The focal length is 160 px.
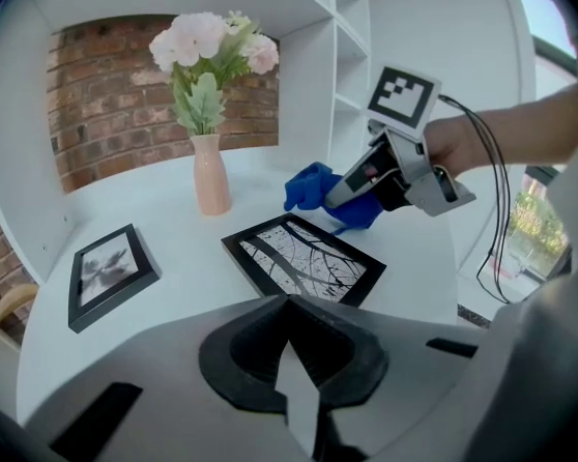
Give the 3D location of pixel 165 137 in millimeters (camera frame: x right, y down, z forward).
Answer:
(-365, -272, 338)

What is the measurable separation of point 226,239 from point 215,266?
1.36 inches

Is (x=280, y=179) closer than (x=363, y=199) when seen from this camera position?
No

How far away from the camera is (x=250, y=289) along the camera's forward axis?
141 mm

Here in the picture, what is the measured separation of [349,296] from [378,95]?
188 millimetres

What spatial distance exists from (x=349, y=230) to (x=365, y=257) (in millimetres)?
72

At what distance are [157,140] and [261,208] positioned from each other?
400 millimetres

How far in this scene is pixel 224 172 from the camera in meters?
0.236

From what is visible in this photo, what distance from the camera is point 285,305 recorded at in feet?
0.324

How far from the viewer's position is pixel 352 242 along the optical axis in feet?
0.670

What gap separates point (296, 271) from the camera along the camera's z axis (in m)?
0.150

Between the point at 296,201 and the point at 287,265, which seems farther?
the point at 296,201

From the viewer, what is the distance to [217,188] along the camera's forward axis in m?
0.229

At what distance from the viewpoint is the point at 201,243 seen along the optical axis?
0.614 feet

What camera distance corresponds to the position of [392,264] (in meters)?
0.171

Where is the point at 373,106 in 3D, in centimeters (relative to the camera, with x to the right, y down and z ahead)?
(8.1, -11.7, 11.2)

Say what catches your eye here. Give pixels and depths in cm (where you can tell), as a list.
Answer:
- blue cloth (312, 188): 18.9 cm
- white tabletop (189, 236): 19.8 cm
- pink vase (208, 175): 21.2 cm
- brick wall (105, 113)

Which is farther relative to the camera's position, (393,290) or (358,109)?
(358,109)
